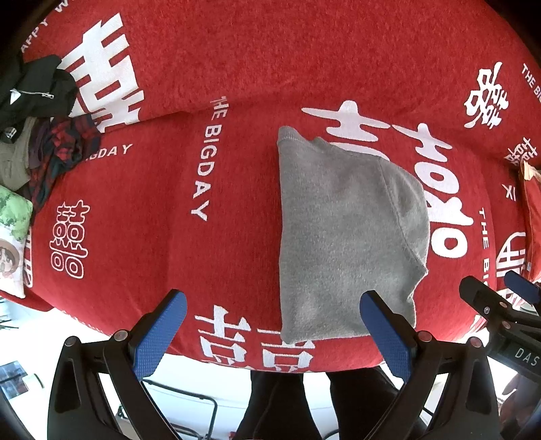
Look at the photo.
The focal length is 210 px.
**Question:** Is the spot at <318, 286> less than 5.2 in from the camera?
Options: Yes | No
**Answer:** No

**Question:** Report the depth value at the spot at <378, 75>.
Options: 7 in | 9 in
**Answer:** 9 in

**Question:** Tell me the distance from the viewpoint to the spot at <226, 153>.
Options: 2 in | 6 in | 3 in | 13 in
**Answer:** 13 in

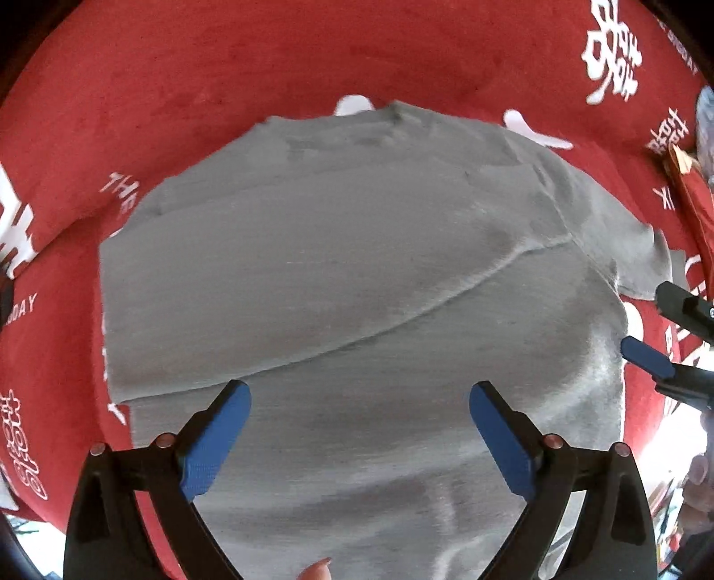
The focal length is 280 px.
**Question:** Is the spot at <500, 333> less than 10 in from the camera?
Options: No | Yes
**Answer:** Yes

**Question:** Report the depth value at the spot at <534, 124>.
Options: 6 in | 9 in | 19 in | 13 in
**Answer:** 9 in

**Question:** Tell me the distance from the viewpoint to the spot at <251, 118>.
Options: 4 in | 7 in
**Answer:** 7 in

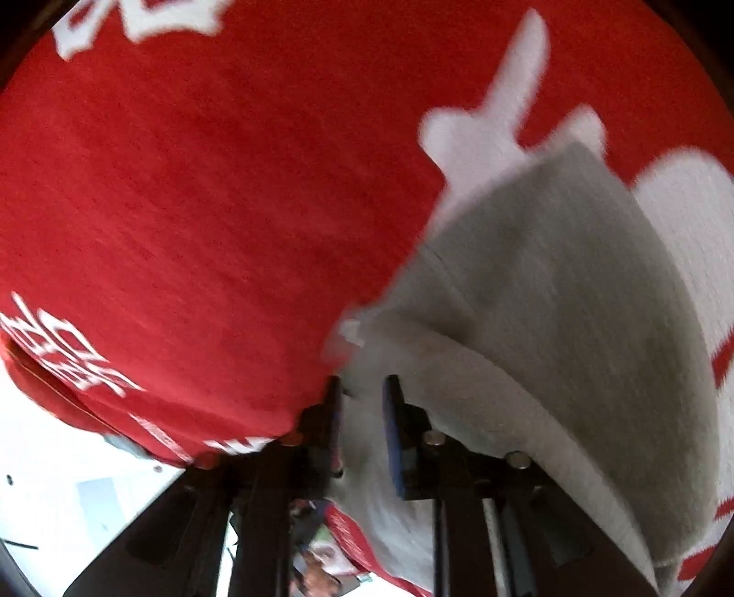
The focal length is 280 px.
**Question:** Is the spot at <187, 121> less than 1.5 in from the camera?
Options: Yes | No
**Answer:** No

**Question:** Report the depth value at the spot at <419, 454>.
Options: 3 in | 5 in | 2 in
**Answer:** 3 in

**Question:** Tell me the distance from the viewpoint to the spot at <372, 205>.
Options: 6 in | 10 in | 4 in | 2 in
**Answer:** 6 in

